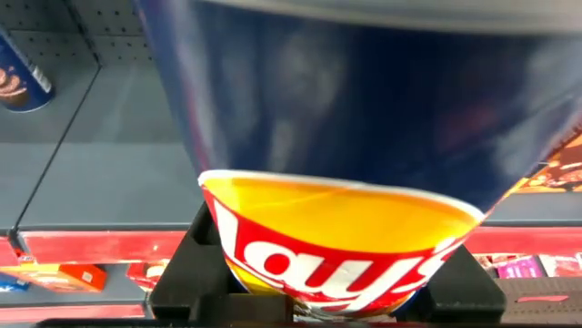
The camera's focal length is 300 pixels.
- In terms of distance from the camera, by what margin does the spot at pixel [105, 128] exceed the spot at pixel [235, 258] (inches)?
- roughly 12.8 inches
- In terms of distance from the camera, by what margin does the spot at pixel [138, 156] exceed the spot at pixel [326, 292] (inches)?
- roughly 12.1 inches
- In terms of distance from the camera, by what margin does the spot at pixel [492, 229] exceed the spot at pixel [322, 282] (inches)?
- roughly 12.1 inches
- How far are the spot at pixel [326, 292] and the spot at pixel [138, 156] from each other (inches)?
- roughly 14.5 inches
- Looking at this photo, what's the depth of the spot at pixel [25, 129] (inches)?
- roughly 15.2 inches
